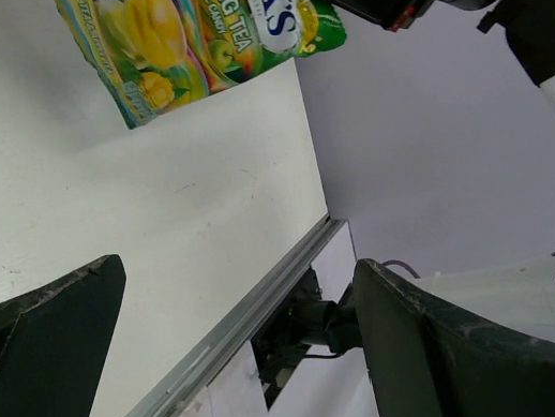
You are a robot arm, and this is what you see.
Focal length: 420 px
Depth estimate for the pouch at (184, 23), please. 0.256m
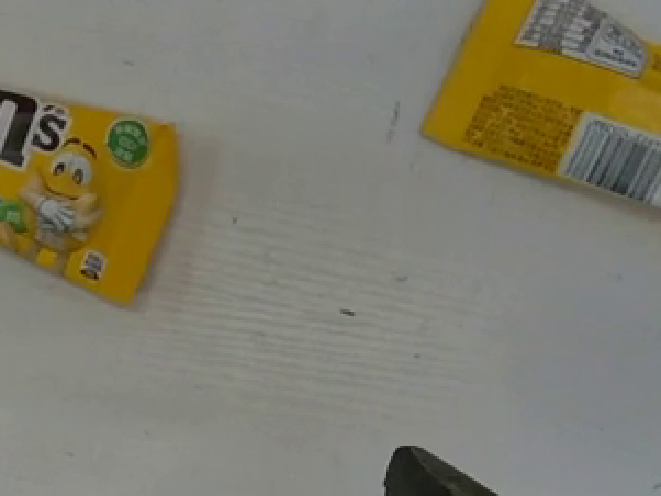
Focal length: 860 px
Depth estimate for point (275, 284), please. 0.304m
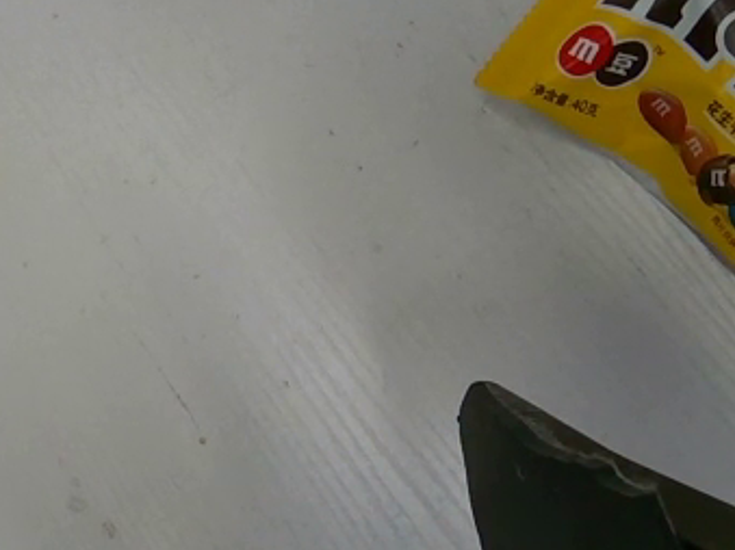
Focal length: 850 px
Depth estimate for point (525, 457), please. 0.121m
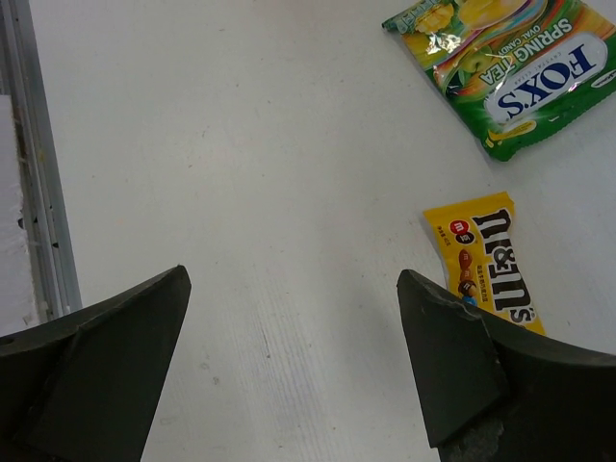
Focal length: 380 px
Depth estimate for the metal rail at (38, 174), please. 0.380m
